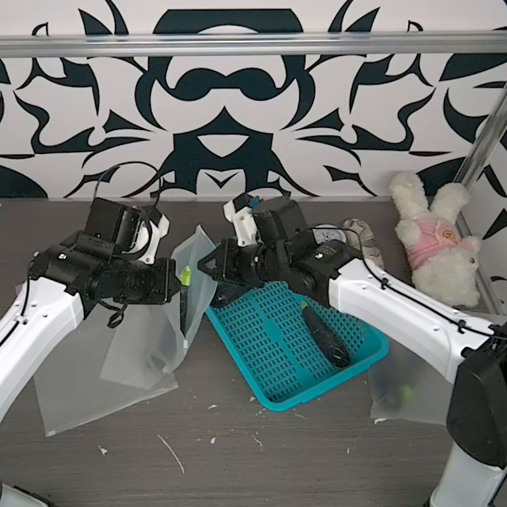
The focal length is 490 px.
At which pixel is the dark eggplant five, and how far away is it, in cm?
(333, 346), 93.1 cm
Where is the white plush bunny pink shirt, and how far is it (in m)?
(441, 255), 1.009 m
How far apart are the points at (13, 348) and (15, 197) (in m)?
0.843
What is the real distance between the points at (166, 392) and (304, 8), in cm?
75.3
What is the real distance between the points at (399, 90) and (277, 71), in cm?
26.7
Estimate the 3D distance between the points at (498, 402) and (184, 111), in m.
0.821
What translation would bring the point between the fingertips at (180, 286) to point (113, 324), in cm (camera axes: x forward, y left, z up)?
-12.4, 8.7, -4.2
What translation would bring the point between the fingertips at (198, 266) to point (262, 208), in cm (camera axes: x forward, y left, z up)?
-17.2, -8.8, 8.3
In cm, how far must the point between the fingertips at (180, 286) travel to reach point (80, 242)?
22.8
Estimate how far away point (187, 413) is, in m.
0.894
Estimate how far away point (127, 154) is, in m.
1.162
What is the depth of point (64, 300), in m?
0.523
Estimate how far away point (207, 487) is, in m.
0.814
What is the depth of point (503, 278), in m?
1.091
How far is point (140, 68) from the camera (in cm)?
99.3
